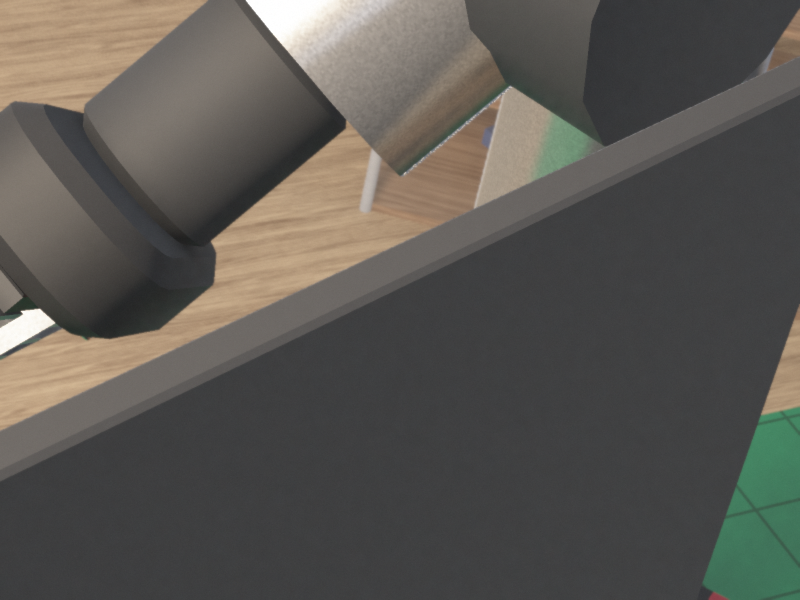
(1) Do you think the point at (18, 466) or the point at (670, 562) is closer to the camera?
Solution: the point at (18, 466)
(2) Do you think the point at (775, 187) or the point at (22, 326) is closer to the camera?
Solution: the point at (775, 187)
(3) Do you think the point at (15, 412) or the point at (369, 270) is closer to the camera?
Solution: the point at (369, 270)
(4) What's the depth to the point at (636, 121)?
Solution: 56.1 cm
